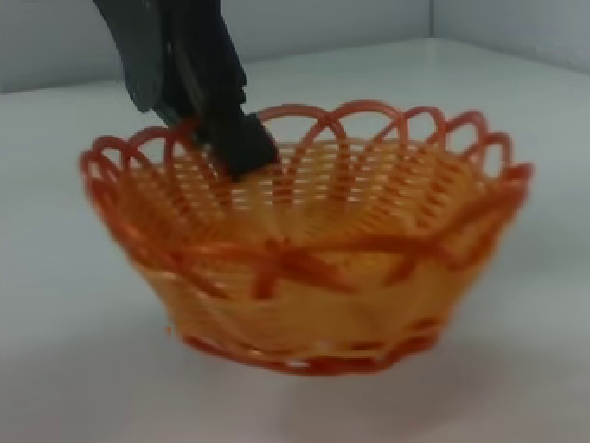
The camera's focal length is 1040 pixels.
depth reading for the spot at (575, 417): 13.8 inches
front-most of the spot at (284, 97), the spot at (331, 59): the spot at (284, 97)
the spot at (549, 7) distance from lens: 33.9 inches
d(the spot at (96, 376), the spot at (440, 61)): 23.3 inches
